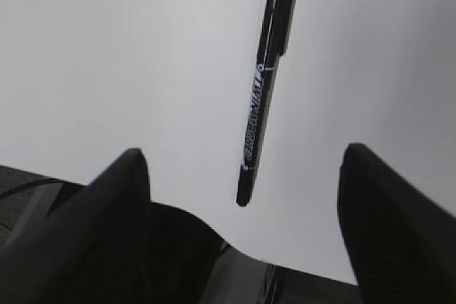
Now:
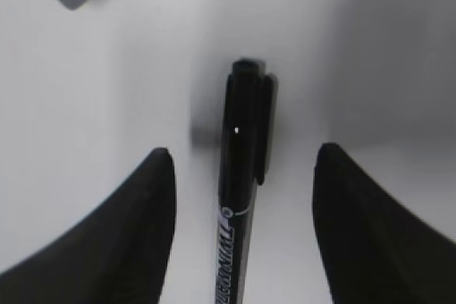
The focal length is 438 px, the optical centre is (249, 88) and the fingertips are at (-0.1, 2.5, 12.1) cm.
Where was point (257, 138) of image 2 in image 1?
[282, 21]
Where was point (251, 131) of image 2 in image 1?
[278, 18]
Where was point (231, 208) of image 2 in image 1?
[263, 64]
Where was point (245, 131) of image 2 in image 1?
[276, 14]
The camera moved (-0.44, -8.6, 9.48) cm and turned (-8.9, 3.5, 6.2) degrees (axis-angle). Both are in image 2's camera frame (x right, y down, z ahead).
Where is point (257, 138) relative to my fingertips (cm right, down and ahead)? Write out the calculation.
In image 1: (282, 21)
Lens distortion: small
With the camera's turn undone = (282, 21) rotated by (8.9, -3.5, -6.2) degrees = (244, -52)
Shift in y = -52 - 138 = -190 px
Pixels from centre = -52 - 88 = -140 px
Depth = (focal length · move down - pixels from centre · move ahead) / shift = (438 · (-8.6) - (-140) · 9.48) / (-190) = (-3766.8 - (-1327.2)) / (-190) = -2439.6 / (-190) = 12.8 cm
Right of the camera = (x - centre x) · depth / focal length = (257 - 249) · 12.8 / 438 = 0.2 cm
Down from the camera = (y - centre y) · depth / focal length = (138 - 88) · 12.8 / 438 = 1.5 cm
Offset = (right, down, depth) - fingertips = (0.2, 1.5, 12.8) - (-0.1, 2.5, 12.1) = (0.3, -1.0, 0.7) cm
Between the fingers? maybe
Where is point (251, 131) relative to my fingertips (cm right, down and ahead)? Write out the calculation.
In image 1: (278, 18)
Lens distortion: small
With the camera's turn undone = (278, 18) rotated by (8.9, -3.5, -6.2) degrees = (240, -55)
Shift in y = -55 - 131 = -186 px
Pixels from centre = -55 - 88 = -143 px
Depth = (focal length · move down - pixels from centre · move ahead) / shift = (438 · (-8.6) - (-143) · 9.48) / (-186) = (-3766.8 - (-1355.64)) / (-186) = -2411.16 / (-186) = 13.0 cm
Right of the camera = (x - centre x) · depth / focal length = (251 - 249) · 13.0 / 438 = 0.1 cm
Down from the camera = (y - centre y) · depth / focal length = (131 - 88) · 13.0 / 438 = 1.3 cm
Offset = (right, down, depth) - fingertips = (0.1, 1.3, 13.0) - (-0.1, 2.5, 12.1) = (0.2, -1.2, 0.9) cm
Between the fingers? maybe
